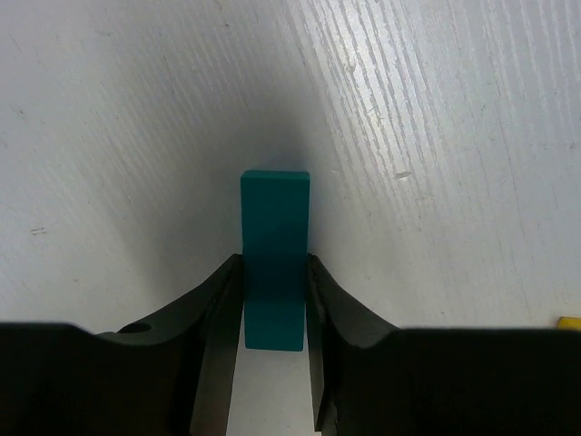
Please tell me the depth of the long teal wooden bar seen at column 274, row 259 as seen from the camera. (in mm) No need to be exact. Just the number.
137
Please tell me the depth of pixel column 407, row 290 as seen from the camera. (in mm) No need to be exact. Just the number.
155
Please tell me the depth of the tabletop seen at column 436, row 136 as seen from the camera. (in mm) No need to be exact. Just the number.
132
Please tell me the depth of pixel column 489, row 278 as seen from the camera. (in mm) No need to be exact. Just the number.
151
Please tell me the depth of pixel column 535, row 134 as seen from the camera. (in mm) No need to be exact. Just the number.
131
